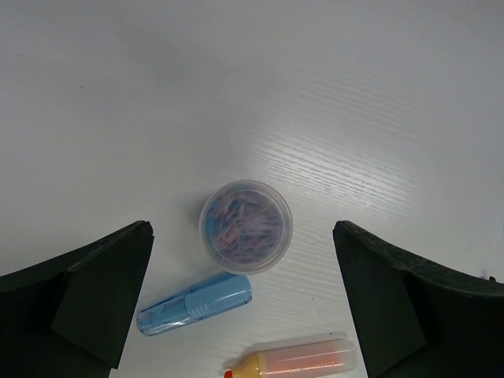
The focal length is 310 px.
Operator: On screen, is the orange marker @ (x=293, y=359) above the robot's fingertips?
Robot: no
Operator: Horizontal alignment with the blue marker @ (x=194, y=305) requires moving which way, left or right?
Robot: left
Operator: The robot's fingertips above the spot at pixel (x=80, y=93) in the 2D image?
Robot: no
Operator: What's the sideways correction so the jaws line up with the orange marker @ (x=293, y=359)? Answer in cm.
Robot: right by 3.5
